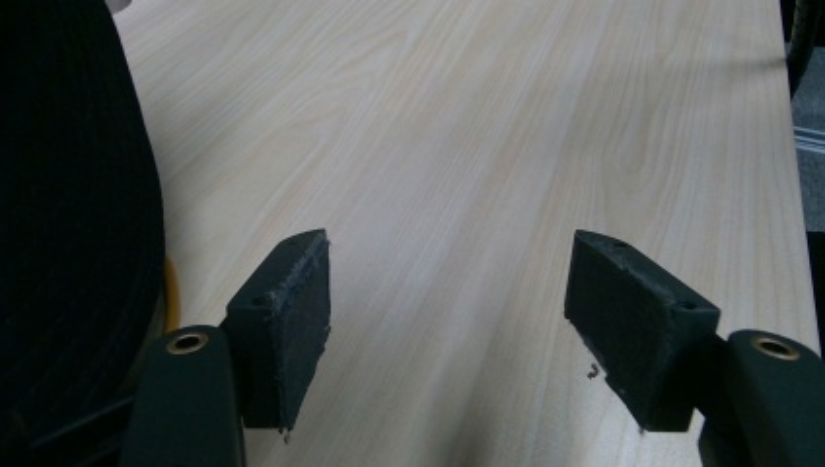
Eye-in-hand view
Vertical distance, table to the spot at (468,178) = 0.0 centimetres.
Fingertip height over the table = 5.7 centimetres.
